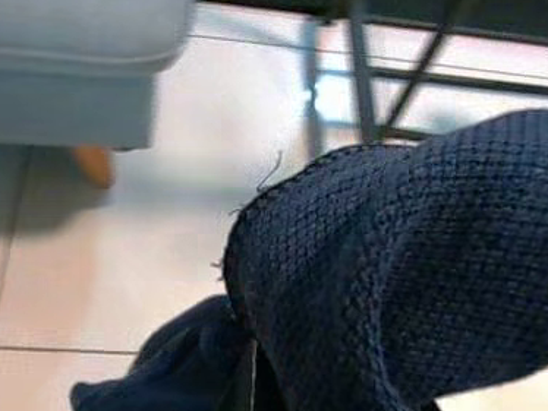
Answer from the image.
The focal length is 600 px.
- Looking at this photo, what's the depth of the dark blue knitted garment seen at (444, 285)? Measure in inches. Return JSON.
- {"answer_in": 2.4}
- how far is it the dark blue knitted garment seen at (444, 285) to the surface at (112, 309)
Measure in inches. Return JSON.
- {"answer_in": 29.9}
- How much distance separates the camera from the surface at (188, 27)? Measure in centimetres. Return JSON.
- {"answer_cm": 59.4}
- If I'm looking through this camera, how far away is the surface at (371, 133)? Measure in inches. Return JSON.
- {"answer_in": 33.3}
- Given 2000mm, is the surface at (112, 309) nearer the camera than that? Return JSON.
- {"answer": true}
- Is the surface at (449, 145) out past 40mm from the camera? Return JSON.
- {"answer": true}
